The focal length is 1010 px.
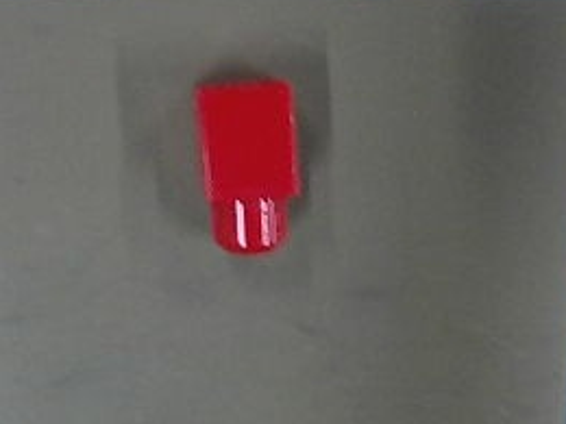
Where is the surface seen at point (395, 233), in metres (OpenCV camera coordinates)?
(0.041, 0.008, 0.381)

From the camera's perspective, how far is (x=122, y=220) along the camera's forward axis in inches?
14.32

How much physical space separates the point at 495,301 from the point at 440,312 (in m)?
0.021

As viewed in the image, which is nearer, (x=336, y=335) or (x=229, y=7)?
(x=229, y=7)

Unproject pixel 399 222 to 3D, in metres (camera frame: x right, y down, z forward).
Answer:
(0.042, 0.004, 0.381)

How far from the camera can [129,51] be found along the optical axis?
35.6 cm

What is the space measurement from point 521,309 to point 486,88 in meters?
0.085

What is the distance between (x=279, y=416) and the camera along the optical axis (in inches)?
15.11

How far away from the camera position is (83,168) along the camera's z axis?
14.12 inches

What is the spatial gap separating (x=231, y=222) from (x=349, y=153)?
0.185 ft

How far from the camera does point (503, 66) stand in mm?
379

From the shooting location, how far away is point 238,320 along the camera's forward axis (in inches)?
14.81

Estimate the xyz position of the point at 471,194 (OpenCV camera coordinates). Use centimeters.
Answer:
(6.9, -0.6, 38.4)

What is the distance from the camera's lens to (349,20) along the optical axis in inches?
14.47

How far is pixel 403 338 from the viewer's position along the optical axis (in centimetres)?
38.8

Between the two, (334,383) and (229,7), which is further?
(334,383)

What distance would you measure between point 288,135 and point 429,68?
0.067 meters

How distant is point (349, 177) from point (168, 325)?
86mm

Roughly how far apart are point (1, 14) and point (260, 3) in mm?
90

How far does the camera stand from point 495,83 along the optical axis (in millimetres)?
380
